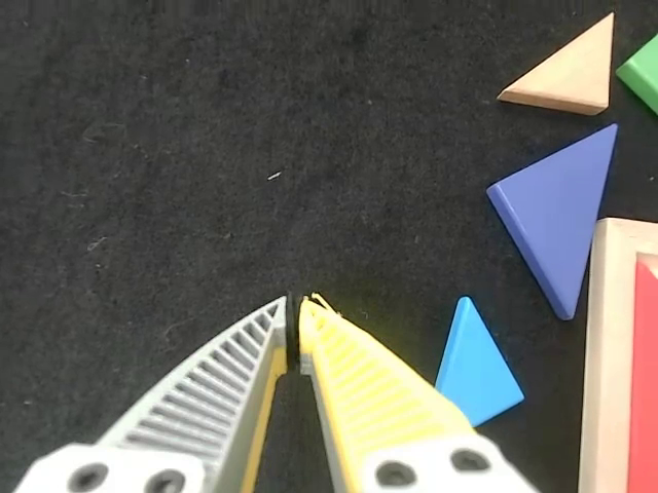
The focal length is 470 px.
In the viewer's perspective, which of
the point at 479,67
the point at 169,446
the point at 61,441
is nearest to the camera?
the point at 169,446

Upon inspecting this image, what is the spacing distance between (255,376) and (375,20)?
0.13 metres

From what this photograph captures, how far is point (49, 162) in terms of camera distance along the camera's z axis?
0.515 ft

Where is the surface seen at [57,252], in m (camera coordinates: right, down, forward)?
(-0.084, 0.004, 0.152)

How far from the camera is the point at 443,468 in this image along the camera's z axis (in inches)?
2.83

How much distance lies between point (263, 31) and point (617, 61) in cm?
12.5

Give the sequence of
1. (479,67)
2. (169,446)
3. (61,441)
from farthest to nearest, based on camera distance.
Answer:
1. (479,67)
2. (61,441)
3. (169,446)

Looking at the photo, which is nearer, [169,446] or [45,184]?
[169,446]

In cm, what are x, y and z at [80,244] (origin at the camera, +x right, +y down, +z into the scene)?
(-7.7, 0.1, 15.3)

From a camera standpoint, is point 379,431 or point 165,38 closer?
point 379,431

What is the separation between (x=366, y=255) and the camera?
0.502 feet

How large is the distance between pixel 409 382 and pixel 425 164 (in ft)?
0.28

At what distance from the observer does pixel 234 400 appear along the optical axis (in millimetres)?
93

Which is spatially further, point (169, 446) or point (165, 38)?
point (165, 38)

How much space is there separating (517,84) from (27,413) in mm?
189

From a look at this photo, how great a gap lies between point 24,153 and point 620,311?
199mm

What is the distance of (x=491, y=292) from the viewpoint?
152mm

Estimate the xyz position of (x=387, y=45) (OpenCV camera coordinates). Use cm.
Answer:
(2.4, -6.9, 16.5)

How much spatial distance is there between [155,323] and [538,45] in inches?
6.35

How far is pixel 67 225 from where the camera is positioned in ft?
0.50

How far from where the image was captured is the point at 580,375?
0.485 ft

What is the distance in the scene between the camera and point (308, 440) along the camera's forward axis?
0.14 m

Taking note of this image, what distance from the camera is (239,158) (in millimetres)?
158
